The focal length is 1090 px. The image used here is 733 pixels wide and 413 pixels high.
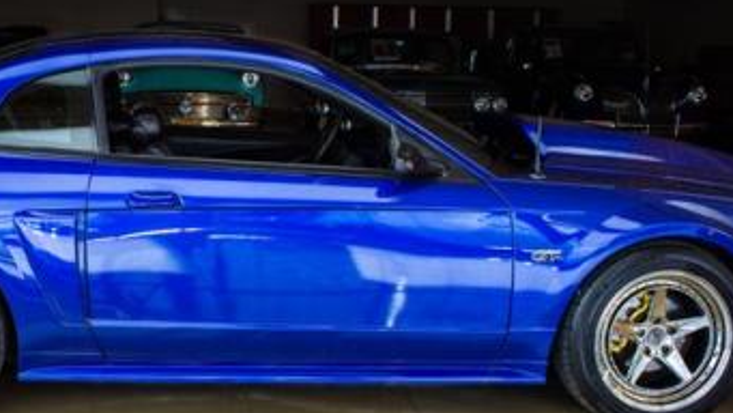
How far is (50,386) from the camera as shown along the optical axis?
4.35 metres

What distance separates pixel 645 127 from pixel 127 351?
30.3ft

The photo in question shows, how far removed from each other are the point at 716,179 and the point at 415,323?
1418 mm

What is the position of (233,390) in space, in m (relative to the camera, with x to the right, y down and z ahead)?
(-0.54, 0.75, 4.43)

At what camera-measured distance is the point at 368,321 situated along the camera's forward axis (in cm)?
382

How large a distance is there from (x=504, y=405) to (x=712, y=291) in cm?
92

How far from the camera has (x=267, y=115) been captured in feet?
24.4

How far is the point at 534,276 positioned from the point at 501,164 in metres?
0.44

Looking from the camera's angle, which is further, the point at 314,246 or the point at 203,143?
the point at 203,143

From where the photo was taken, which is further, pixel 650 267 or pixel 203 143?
pixel 203 143

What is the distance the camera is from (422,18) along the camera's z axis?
21025 millimetres

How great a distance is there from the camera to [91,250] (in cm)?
366

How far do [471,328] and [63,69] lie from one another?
170 cm

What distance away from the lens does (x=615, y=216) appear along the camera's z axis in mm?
3960

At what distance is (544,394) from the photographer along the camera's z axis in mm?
4579

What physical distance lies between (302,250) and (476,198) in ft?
2.09

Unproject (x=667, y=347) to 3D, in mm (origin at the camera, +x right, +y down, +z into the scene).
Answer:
(1082, 509, 4078)

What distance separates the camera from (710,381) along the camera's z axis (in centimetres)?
413

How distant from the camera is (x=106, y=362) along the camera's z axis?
3.81 m

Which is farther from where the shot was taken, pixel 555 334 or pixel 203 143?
pixel 203 143

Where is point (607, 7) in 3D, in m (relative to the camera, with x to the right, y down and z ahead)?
(4.78, -3.98, 22.47)
